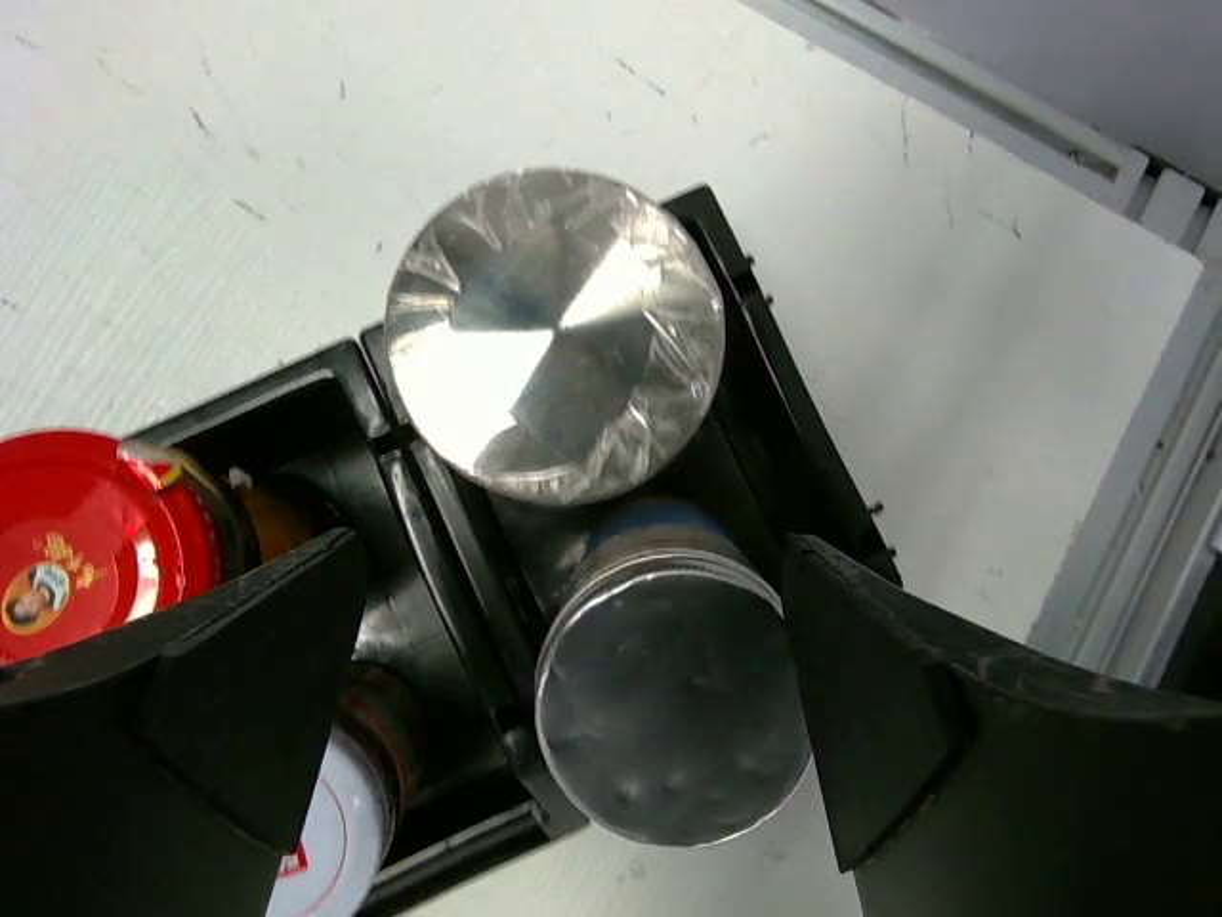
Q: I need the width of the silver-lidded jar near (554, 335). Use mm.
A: It measures about 68 mm.
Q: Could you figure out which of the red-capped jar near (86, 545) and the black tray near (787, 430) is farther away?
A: I'd go with the black tray.
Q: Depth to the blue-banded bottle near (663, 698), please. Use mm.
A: About 139 mm.
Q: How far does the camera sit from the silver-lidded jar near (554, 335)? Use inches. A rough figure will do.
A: I'd estimate 6 in.
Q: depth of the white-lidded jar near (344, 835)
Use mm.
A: Maybe 194 mm.
